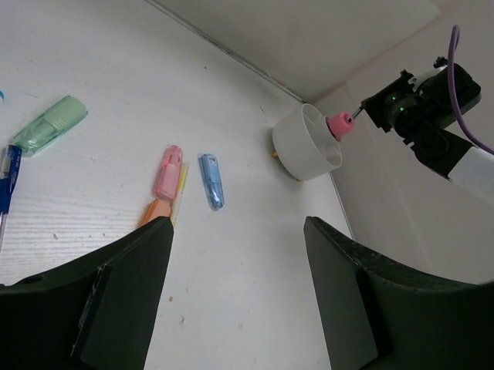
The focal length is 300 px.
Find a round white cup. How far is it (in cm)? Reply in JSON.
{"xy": [309, 142], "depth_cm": 56.5}
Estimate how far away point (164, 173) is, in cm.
37.5
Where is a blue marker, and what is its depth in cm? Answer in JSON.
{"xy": [212, 181], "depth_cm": 43.5}
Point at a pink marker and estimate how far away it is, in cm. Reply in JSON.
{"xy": [167, 173], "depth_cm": 37.7}
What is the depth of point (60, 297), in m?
0.062
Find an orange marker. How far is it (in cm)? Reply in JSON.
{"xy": [155, 210], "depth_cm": 34.0}
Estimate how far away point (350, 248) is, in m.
0.098
